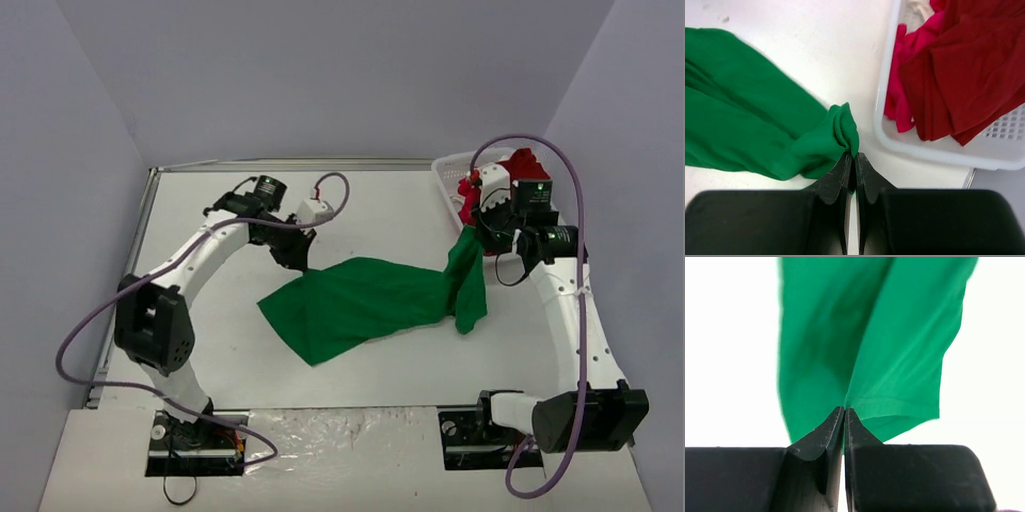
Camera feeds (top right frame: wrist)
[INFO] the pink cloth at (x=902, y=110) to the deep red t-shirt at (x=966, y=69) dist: 0.105 meters
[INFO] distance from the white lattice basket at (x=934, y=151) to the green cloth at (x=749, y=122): 0.288 meters
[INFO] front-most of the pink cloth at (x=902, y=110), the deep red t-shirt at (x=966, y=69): the deep red t-shirt
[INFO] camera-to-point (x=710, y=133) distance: 0.323 meters
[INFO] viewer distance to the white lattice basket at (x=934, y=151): 0.297 meters
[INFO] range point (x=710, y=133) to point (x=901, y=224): 0.372 meters
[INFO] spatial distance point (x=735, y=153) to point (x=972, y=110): 0.358 meters
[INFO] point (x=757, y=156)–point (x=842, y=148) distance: 0.237 meters
